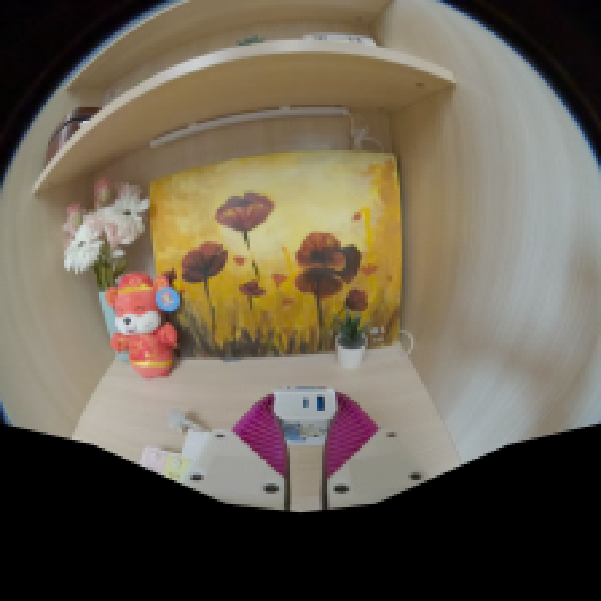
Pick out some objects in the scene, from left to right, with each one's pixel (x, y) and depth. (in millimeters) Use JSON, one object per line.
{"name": "light blue vase", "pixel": [108, 312], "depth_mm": 393}
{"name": "red plush toy", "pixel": [148, 344], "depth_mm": 399}
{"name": "sticky note pad", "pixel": [170, 465], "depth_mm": 224}
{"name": "white plug", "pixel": [178, 419], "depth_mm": 303}
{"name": "yellow poppy painting", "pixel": [264, 256], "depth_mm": 418}
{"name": "small potted plant", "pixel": [350, 334], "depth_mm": 427}

